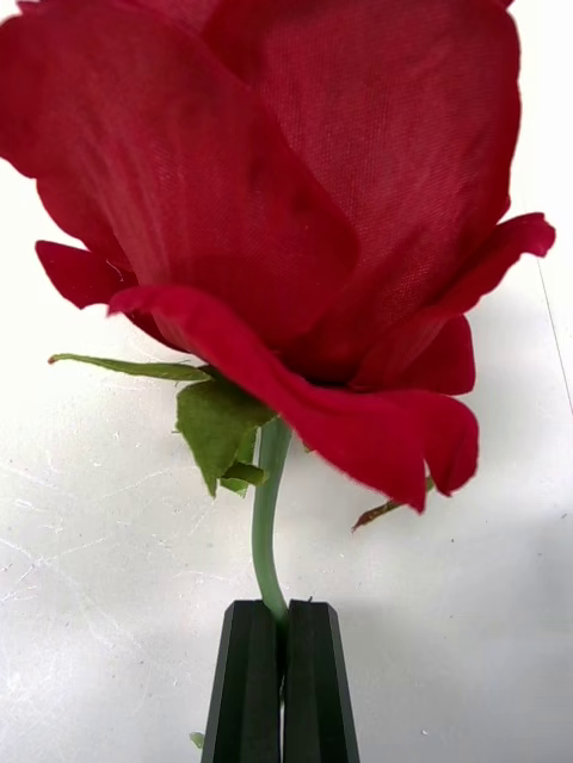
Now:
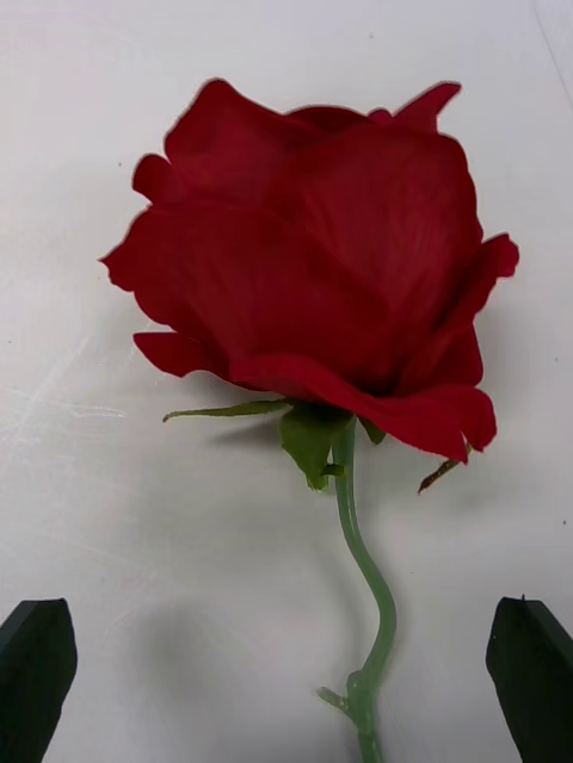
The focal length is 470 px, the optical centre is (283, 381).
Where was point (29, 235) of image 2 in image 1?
out of view
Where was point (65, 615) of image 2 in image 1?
out of view
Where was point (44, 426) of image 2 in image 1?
out of view
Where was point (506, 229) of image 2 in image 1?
hidden
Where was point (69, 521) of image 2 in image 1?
out of view
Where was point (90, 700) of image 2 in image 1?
out of view
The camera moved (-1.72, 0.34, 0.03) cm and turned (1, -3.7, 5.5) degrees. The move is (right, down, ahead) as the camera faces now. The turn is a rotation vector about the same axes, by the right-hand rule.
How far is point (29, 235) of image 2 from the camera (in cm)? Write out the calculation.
In image 1: out of view, so can't triangulate
Depth ≈ 15.3 cm
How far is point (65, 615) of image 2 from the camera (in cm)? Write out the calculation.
In image 1: out of view, so can't triangulate
Depth ≈ 10.0 cm
